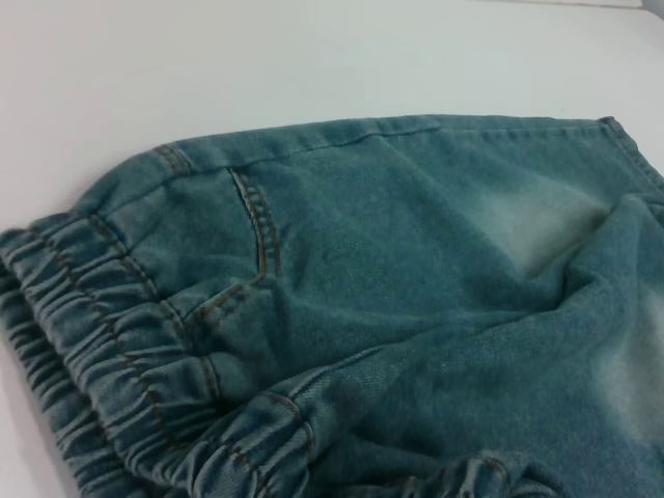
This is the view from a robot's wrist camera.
The range from the camera to the point at (448, 85) is 472 millimetres.
The range from the camera to the point at (520, 346) is 312 millimetres.
The range from the camera to the point at (506, 143) is 448 millimetres.
